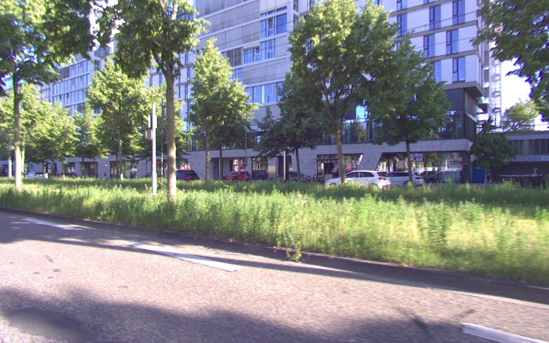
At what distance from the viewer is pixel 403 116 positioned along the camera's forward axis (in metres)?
28.5

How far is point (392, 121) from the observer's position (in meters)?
27.8

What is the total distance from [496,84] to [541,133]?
298 inches

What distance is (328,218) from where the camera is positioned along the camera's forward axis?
22.0ft

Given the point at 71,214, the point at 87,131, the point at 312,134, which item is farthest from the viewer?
the point at 87,131

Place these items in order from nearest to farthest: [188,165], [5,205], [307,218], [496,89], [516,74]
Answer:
[307,218]
[5,205]
[516,74]
[496,89]
[188,165]

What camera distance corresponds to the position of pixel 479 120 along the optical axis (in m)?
42.2

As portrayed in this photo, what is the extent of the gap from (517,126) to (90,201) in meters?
52.9

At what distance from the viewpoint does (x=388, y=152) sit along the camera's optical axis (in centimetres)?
4247

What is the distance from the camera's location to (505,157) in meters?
36.4

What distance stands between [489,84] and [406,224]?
146ft

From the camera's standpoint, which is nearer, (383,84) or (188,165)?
(383,84)

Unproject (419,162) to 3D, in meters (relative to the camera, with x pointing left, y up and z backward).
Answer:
(-15.89, 0.99, -40.73)

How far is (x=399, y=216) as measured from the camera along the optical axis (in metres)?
6.49

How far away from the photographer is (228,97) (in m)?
23.4

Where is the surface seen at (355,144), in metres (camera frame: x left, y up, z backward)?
(-9.87, 3.28, -45.19)

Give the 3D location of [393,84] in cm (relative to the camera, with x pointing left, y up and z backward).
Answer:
(-559, 402, -1744)

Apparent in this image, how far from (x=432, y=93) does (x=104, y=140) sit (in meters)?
41.3

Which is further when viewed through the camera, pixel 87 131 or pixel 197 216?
pixel 87 131

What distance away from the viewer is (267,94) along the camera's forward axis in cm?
4984

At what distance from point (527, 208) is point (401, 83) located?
8.04 metres

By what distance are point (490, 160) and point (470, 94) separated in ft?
26.5

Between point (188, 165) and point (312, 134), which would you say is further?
point (188, 165)
